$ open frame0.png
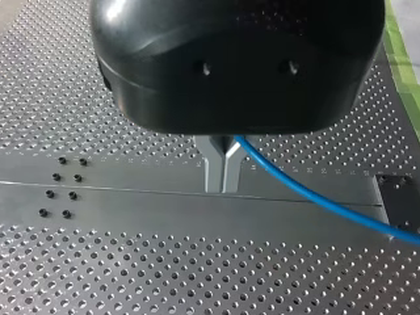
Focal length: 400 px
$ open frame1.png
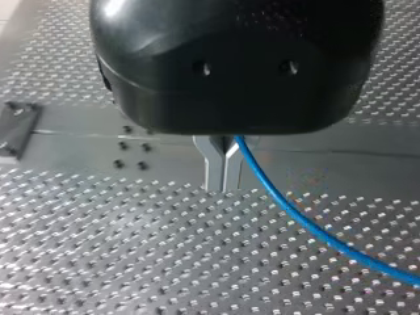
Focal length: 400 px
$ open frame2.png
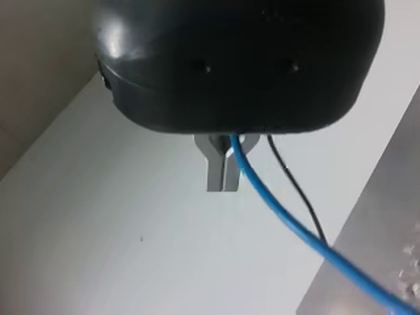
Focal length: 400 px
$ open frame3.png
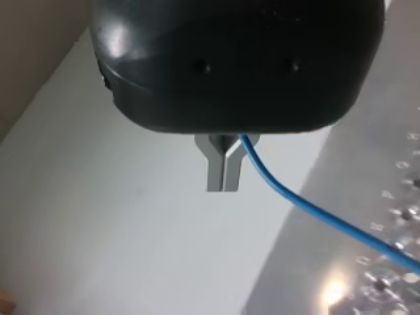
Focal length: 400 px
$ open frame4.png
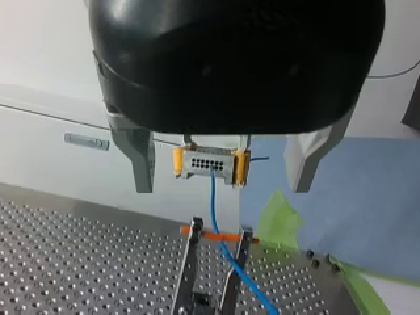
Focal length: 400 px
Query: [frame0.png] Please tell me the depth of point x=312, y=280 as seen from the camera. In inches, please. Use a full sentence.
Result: The depth at point x=312, y=280 is 18.4in.
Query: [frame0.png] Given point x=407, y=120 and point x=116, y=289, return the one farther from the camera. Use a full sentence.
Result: Depth comparison of point x=407, y=120 and point x=116, y=289: the farther is point x=407, y=120.
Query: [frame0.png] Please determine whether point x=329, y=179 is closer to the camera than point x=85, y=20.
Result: Yes
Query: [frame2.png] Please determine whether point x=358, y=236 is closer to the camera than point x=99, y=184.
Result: Yes
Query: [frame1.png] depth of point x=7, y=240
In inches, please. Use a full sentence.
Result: The camera is separated from point x=7, y=240 by 17.1in.
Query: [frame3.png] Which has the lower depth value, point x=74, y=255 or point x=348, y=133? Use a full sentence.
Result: Between point x=74, y=255 and point x=348, y=133, the lens is nearest to point x=348, y=133.
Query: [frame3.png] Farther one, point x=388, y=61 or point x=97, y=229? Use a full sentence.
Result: From the camera's viewpoint, the farther of point x=388, y=61 and point x=97, y=229 is point x=97, y=229.
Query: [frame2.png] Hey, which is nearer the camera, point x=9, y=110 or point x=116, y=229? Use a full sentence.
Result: In the comparison between point x=9, y=110 and point x=116, y=229, the closer to the camera is point x=116, y=229.
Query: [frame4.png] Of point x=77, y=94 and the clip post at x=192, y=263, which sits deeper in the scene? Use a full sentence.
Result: Between the clip post at x=192, y=263 and point x=77, y=94, the one that lies farther from the camera is point x=77, y=94.
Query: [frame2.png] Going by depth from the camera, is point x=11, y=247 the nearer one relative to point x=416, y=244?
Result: No
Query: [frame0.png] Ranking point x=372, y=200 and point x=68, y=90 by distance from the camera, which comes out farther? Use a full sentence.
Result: Depth comparison of point x=372, y=200 and point x=68, y=90: the farther is point x=68, y=90.
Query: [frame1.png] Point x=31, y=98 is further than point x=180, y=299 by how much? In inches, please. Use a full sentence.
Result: Along the optical axis, point x=31, y=98 is offset behind point x=180, y=299 by 6.9in.
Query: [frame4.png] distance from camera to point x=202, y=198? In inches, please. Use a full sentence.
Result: The depth of point x=202, y=198 is 42.1in.
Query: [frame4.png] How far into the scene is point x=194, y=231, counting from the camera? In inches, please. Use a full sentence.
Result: Point x=194, y=231 has a depth from the camera of 7.6in.
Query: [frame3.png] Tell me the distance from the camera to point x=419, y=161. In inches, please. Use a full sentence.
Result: Relative to the camera, point x=419, y=161 sits at a depth of 9.0in.
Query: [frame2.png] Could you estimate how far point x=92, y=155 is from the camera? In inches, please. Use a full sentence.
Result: The camera is separated from point x=92, y=155 by 72.1in.
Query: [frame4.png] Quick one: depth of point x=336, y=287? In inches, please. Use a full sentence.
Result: The camera is separated from point x=336, y=287 by 20.9in.
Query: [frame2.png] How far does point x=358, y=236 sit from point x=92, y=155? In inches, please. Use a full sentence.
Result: Measured point to point, point x=92, y=155 and point x=358, y=236 are 65.4in apart.
